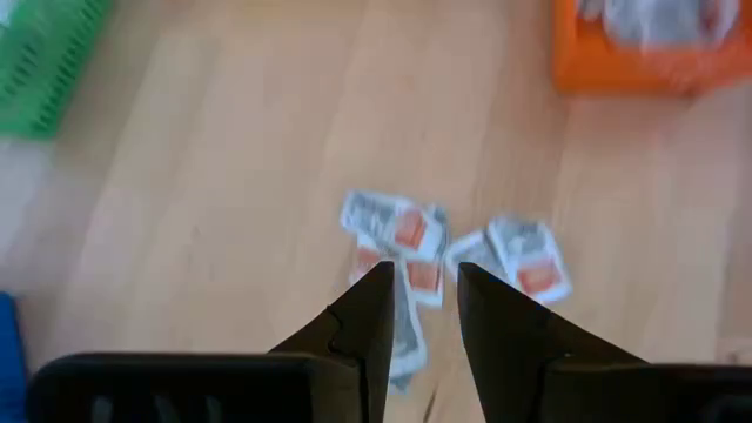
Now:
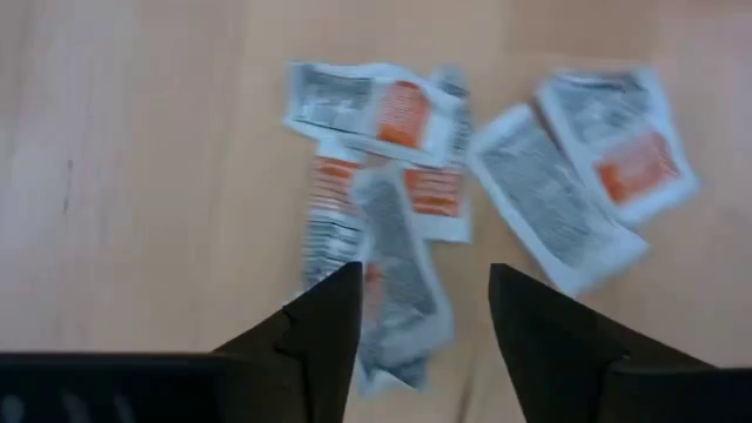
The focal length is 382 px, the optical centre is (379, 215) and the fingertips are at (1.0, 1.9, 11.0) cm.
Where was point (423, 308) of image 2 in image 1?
[411, 344]
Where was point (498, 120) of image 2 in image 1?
[464, 240]
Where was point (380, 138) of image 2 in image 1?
[395, 240]
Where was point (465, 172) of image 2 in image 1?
[443, 266]
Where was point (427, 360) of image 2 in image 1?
[412, 376]
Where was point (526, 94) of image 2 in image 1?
[481, 227]
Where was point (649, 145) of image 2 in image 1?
[546, 264]
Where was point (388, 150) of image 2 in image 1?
[399, 249]
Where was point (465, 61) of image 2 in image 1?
[448, 203]
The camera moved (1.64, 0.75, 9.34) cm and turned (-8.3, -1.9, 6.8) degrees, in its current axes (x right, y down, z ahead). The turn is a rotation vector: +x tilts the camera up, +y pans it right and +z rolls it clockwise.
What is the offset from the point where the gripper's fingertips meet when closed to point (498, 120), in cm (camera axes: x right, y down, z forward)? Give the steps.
Match in image 1: (464, 240)
Lens distortion: small
Without the rotation = (464, 240) rotated by (8.3, 1.9, -6.8) degrees = (477, 174)
Parallax in y = 174 - 120 = 54 px
Pixels from centre = 174 - 215 = -41 px
Depth = (focal length * move down - pixels from centre * move ahead) / parallax = (382 * 0.75 - (-41) * 9.34) / 54 = (286.5 - (-382.94)) / 54 = 669.44 / 54 = 12.4 cm
Right of the camera = (x - centre x) * depth / focal length = (498 - 379) * 12.4 / 382 = 3.9 cm
Down from the camera = (y - centre y) * depth / focal length = (120 - 215) * 12.4 / 382 = -3.1 cm
From the fingertips = (right, down, depth) - fingertips = (3.9, -3.1, 12.4) - (1.0, 1.9, 11.0) = (2.9, -5.0, 1.4) cm
Between the fingers? no
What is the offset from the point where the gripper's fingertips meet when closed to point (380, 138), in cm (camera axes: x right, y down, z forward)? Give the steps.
Match in image 1: (395, 240)
Lens distortion: small
Without the rotation = (395, 240) rotated by (8.3, 1.9, -6.8) degrees = (407, 182)
Parallax in y = 182 - 138 = 44 px
Pixels from centre = 182 - 215 = -33 px
Depth = (focal length * move down - pixels from centre * move ahead) / parallax = (382 * 0.75 - (-33) * 9.34) / 44 = (286.5 - (-308.22)) / 44 = 594.72 / 44 = 13.5 cm
Right of the camera = (x - centre x) * depth / focal length = (380 - 379) * 13.5 / 382 = 0.0 cm
Down from the camera = (y - centre y) * depth / focal length = (138 - 215) * 13.5 / 382 = -2.7 cm
From the fingertips = (right, down, depth) - fingertips = (0.0, -2.7, 13.5) - (1.0, 1.9, 11.0) = (-1.0, -4.6, 2.5) cm
Between the fingers? no
